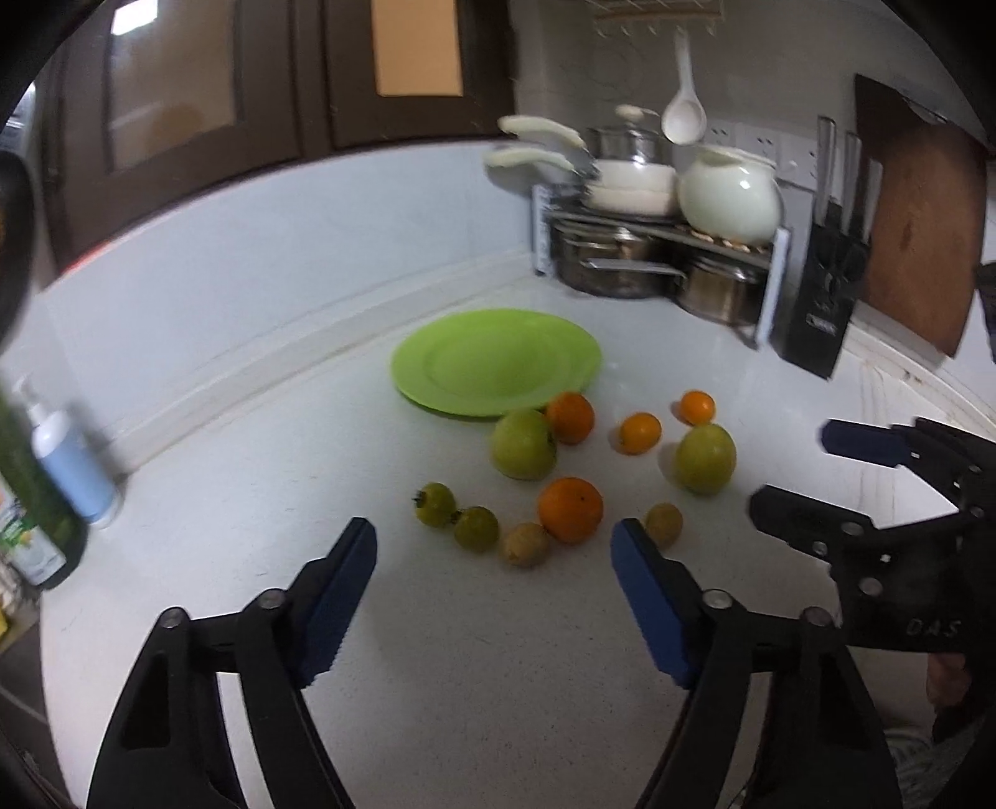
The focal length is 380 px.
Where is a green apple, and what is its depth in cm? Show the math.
Location: (523, 445)
Opposite edges: (523, 409), (523, 479)
Size in the image = 479 - 409 = 70 px
Real size ~ 4.9 cm
Distance from the camera = focal length * real size / size in the image = 380 * 4.9 / 70 = 26.6 cm
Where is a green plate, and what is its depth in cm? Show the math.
Location: (485, 363)
Opposite edges: (391, 363), (600, 363)
Size in the image = 600 - 391 = 209 px
Real size ~ 21.7 cm
Distance from the camera = focal length * real size / size in the image = 380 * 21.7 / 209 = 39.5 cm
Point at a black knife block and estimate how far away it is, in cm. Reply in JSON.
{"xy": [807, 341], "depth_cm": 36.9}
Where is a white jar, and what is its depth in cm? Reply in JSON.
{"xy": [728, 192], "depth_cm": 34.2}
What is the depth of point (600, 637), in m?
0.185
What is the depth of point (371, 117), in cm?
39.2
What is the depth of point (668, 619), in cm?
6.8
